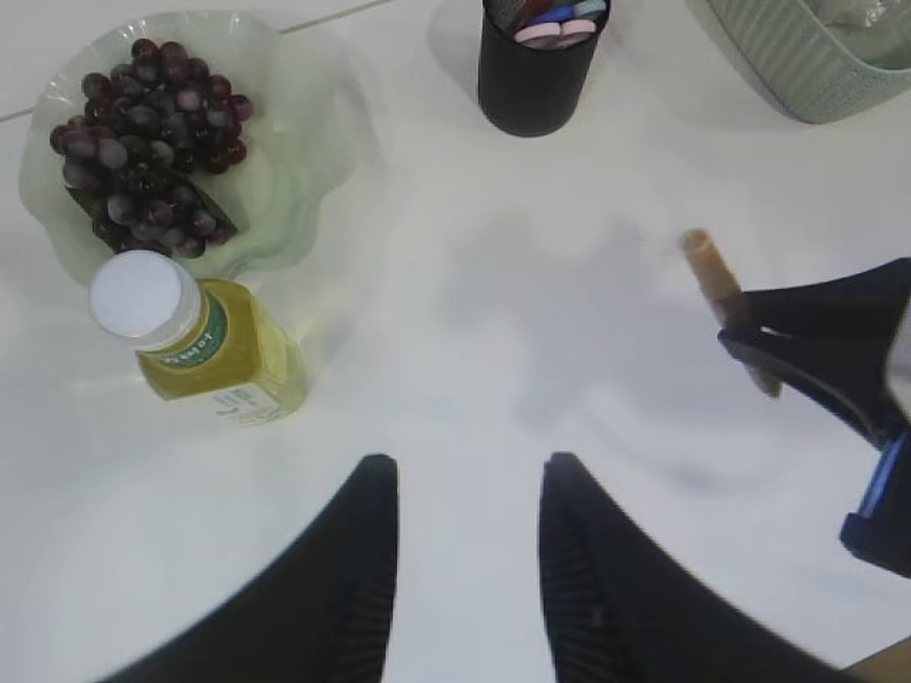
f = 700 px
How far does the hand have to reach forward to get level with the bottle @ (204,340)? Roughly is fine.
20cm
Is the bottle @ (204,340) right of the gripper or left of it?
left
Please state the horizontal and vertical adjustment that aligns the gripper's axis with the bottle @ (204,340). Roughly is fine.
12cm left, then 5cm down
